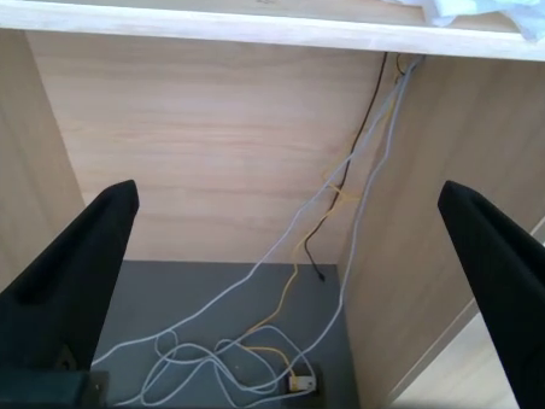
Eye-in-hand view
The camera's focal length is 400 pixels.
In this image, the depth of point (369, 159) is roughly 953 millimetres.
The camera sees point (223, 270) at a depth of 1195 millimetres.
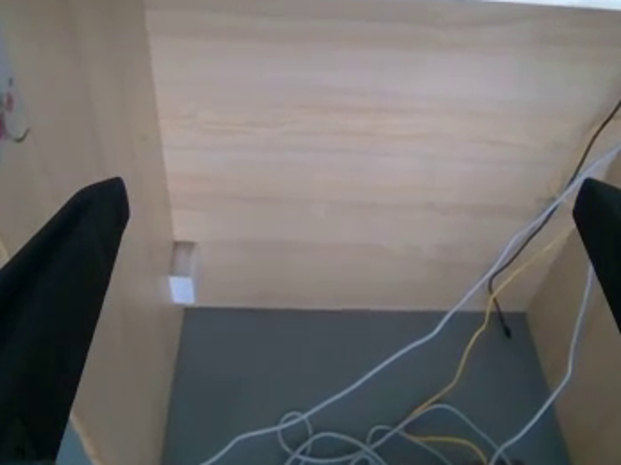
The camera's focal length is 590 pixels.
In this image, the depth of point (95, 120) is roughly 563 millimetres.
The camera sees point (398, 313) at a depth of 1213 millimetres.
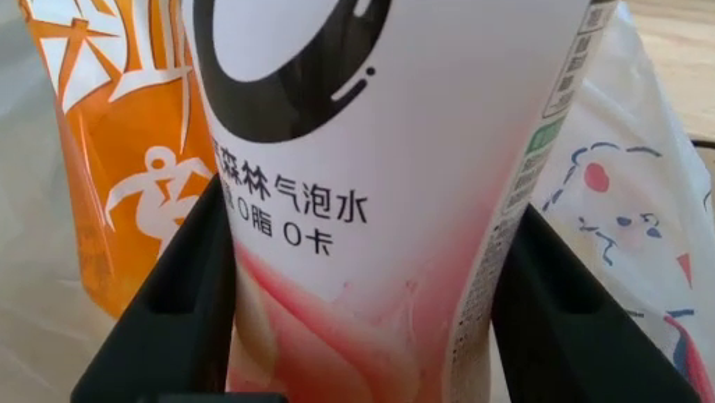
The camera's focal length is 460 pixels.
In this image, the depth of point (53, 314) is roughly 156 millimetres.
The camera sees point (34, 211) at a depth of 163 millimetres.
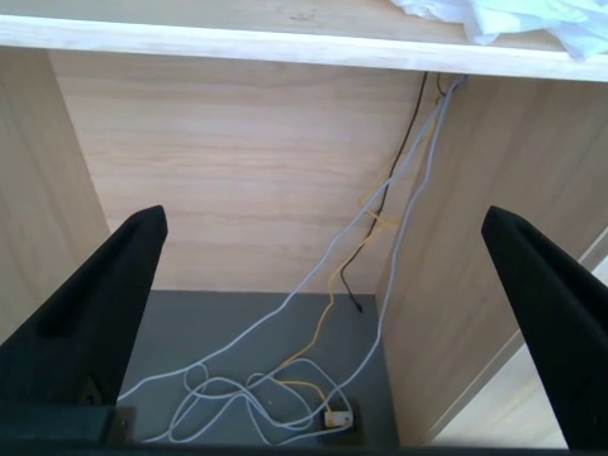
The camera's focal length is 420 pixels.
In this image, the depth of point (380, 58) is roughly 284 millimetres.
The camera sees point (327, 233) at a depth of 1063 millimetres.
